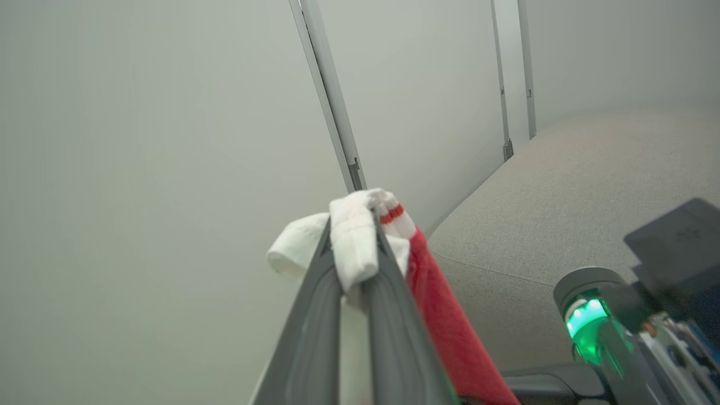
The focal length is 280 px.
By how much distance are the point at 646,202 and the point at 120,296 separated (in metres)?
0.868

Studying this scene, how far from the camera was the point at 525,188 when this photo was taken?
613 mm

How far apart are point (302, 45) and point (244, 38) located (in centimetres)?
13.5

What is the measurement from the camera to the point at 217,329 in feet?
1.714

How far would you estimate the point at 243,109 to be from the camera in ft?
1.758

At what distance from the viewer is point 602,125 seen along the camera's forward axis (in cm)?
82.9

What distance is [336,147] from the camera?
0.699 m

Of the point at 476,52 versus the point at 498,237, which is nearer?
the point at 498,237

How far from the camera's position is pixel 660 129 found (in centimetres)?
67.8

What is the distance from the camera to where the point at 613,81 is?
110.1cm

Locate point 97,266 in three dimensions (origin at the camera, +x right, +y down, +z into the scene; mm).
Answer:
(-389, 109, 397)

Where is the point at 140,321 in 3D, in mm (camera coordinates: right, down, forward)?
(-355, 209, 437)

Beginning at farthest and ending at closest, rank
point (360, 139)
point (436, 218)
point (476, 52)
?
point (476, 52), point (436, 218), point (360, 139)

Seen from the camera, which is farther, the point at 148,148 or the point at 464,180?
the point at 464,180

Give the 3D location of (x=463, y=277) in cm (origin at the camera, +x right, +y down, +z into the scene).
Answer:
(18.8, 15.0, 48.9)

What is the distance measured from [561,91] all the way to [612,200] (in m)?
1.062

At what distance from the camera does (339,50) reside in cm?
69.3

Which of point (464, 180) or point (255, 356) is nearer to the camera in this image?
point (255, 356)

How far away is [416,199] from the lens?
3.147ft

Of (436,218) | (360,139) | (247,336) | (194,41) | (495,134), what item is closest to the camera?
(194,41)

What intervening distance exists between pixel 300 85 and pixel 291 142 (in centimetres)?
13.0

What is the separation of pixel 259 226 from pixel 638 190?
2.360 ft

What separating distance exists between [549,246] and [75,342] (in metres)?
0.735
